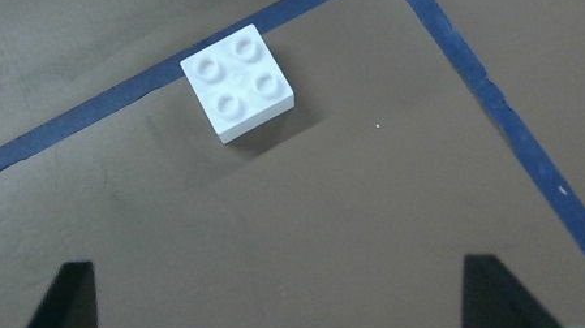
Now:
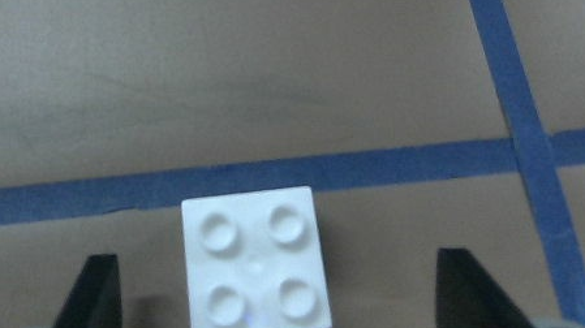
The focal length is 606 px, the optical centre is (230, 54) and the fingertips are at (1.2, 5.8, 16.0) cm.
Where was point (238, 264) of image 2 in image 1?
[227, 82]
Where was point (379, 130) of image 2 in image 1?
out of view
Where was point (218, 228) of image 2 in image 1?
[207, 67]
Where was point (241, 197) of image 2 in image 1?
[214, 45]
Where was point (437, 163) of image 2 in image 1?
out of view
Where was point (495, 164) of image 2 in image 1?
out of view
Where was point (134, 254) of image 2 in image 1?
[165, 114]
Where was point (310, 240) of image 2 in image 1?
[263, 52]
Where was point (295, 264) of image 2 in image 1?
[259, 68]
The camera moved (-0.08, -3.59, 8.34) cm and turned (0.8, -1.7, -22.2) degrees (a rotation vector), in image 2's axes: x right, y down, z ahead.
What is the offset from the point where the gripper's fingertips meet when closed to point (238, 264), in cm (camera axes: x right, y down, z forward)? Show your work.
Same point in image 1: (227, 82)
Lens distortion: small
Corrected for the turn = (227, 82) rotated by (-0.8, 1.7, 22.2) degrees = (233, 91)
Shift in y = 91 − 264 = -173 px
Pixels from centre = 91 − 54 = 37 px
Depth = (focal length × move down − pixels from centre × move ahead) ÷ shift = (606 × (-3.59) − 37 × 8.34) ÷ (-173) = (-2175.54 − 308.58) ÷ (-173) = -2484.12 ÷ (-173) = 14.4 cm
Right of the camera = (x − centre x) × depth ÷ focal length = (238 − 230) × 14.4 ÷ 606 = 0.2 cm
Down from the camera = (y − centre y) × depth ÷ focal length = (264 − 54) × 14.4 ÷ 606 = 5.0 cm
Offset = (right, down, depth) − fingertips = (0.2, 5.0, 14.4) − (1.2, 5.8, 16.0) = (-1.0, -0.8, -1.6) cm
Would the fingertips close on that exact spot? yes
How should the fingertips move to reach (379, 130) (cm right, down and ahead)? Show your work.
Same point in image 1: out of view, so can't triangulate
Depth by eye ≈ 17.3 cm
Right of the camera = (x − centre x) × depth ÷ focal length = (379 − 230) × 17.3 ÷ 606 = 4.3 cm
Down from the camera = (y − centre y) × depth ÷ focal length = (130 − 54) × 17.3 ÷ 606 = 2.2 cm
Offset = (right, down, depth) − fingertips = (4.3, 2.2, 17.3) − (1.2, 5.8, 16.0) = (3.1, -3.6, 1.3) cm
Would the fingertips close on that exact spot? no
